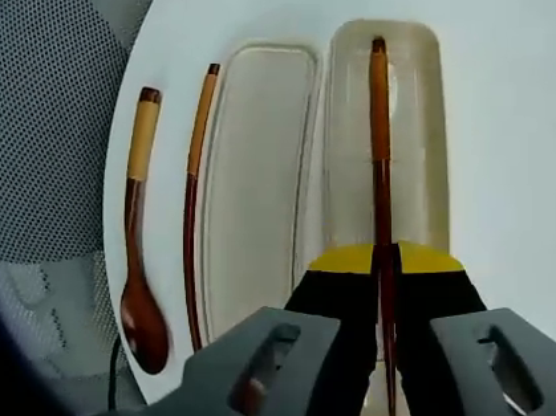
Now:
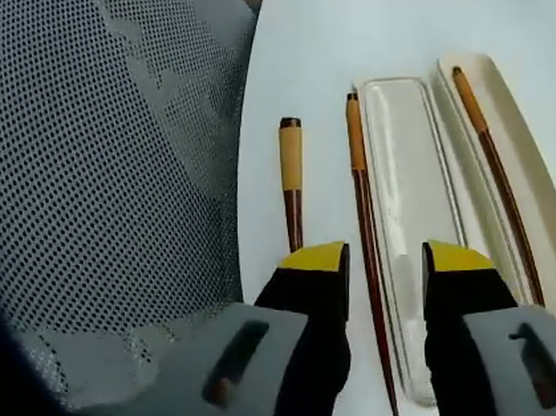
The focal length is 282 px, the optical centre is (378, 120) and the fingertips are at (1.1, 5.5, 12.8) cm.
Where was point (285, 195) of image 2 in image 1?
[128, 185]
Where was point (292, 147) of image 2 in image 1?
[143, 127]
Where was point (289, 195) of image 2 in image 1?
[131, 186]
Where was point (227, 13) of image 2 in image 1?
out of view
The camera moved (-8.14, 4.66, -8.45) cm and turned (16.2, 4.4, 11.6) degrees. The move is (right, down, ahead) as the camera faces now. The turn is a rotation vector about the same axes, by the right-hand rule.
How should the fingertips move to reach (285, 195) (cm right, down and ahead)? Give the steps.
Match in image 1: (128, 185)
Lens distortion: too large to triangulate
Estimated depth: about 16.7 cm
Right of the camera: about -5.9 cm
Down from the camera: about 4.8 cm
Offset = (right, down, depth) - fingertips = (-5.9, 4.8, 16.7) - (1.1, 5.5, 12.8) = (-7.0, -0.7, 3.9) cm
If I closed now, would that point be between the fingertips? no
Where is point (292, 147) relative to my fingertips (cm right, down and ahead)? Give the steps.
Match in image 1: (143, 127)
Lens distortion: too large to triangulate
Estimated depth: about 18.5 cm
Right of the camera: about -5.9 cm
Down from the camera: about 1.9 cm
Offset = (right, down, depth) - fingertips = (-5.9, 1.9, 18.5) - (1.1, 5.5, 12.8) = (-7.0, -3.6, 5.7) cm
If I closed now, would that point be between the fingertips? no
